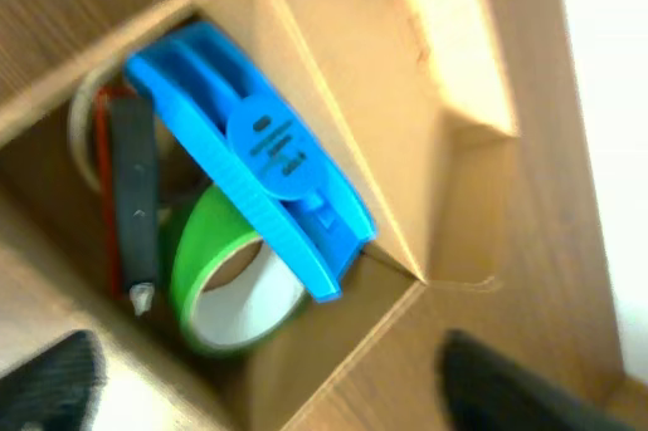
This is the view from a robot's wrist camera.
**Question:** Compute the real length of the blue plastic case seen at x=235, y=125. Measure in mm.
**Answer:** Roughly 147 millimeters

